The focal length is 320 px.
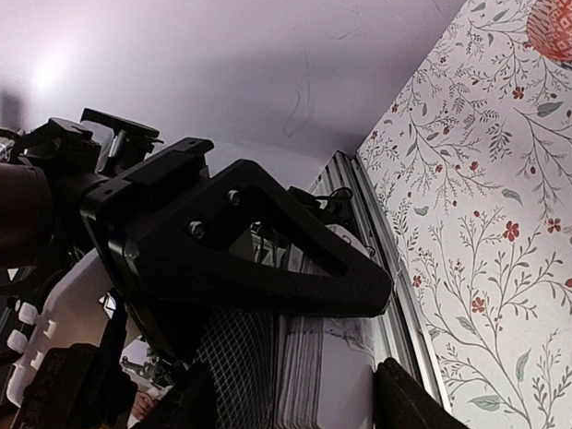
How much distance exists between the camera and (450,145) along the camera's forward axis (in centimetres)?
35.8

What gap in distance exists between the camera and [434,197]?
1.181 ft

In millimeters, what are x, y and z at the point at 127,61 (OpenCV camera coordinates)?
(-314, -303, 520)

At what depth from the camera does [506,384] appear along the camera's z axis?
0.192 metres

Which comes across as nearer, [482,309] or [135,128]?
[482,309]

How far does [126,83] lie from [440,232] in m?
0.621

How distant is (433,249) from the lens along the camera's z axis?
13.17 inches

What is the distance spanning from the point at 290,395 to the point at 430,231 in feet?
1.080

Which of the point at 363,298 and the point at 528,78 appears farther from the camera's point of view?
the point at 528,78

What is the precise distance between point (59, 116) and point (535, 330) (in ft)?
2.929

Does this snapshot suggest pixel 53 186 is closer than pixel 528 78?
Yes

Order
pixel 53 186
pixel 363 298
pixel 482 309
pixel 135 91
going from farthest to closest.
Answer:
1. pixel 135 91
2. pixel 482 309
3. pixel 53 186
4. pixel 363 298

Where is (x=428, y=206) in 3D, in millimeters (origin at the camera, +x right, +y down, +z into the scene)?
(178, -10, 366)

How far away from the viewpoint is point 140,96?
0.571 m

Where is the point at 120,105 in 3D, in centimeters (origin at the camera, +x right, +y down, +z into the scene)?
(-35.2, -23.1, 57.9)

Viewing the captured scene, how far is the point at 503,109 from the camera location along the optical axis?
289 millimetres

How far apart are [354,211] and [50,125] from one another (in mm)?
445

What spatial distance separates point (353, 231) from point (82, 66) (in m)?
0.632

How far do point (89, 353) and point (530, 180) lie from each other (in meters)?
0.346

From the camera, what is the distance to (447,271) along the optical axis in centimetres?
30.3

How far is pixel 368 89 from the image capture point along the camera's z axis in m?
0.567

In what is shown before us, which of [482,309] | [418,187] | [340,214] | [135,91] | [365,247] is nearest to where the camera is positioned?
[482,309]

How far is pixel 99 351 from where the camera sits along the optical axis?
0.278ft
